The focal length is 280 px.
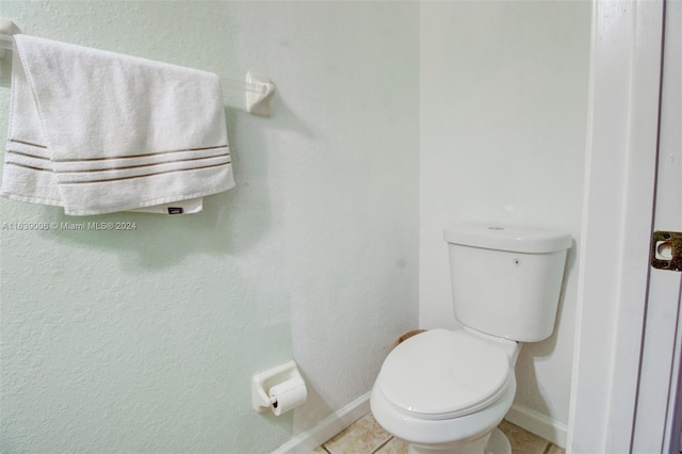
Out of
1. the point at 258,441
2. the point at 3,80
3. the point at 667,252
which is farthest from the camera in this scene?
the point at 258,441

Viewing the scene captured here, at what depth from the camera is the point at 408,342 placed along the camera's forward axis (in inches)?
38.9

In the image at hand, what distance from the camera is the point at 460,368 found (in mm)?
825

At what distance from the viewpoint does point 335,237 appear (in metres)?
1.07

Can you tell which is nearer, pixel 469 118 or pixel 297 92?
pixel 297 92

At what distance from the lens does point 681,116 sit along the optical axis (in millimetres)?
333

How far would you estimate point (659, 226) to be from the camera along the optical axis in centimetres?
35

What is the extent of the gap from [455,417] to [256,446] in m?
0.65

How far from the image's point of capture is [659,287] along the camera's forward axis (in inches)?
14.2

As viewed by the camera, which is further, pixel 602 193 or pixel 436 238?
pixel 436 238

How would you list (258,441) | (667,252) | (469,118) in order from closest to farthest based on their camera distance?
(667,252)
(258,441)
(469,118)

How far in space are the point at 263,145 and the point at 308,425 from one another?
100 cm

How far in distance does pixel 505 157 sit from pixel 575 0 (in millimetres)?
503

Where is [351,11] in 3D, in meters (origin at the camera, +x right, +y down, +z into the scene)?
(0.04, -0.80, 1.06)

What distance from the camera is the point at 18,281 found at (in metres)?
0.59

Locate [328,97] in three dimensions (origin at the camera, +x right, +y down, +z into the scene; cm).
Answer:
(-4, -46, 102)

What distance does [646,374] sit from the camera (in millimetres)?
378

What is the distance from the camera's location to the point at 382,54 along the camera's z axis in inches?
45.8

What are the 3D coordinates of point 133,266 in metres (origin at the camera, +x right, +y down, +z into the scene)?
(-0.52, 0.10, 0.71)

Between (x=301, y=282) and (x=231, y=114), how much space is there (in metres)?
0.57

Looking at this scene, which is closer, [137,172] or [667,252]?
[667,252]

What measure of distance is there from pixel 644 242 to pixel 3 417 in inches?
46.4

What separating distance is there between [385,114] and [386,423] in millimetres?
1082
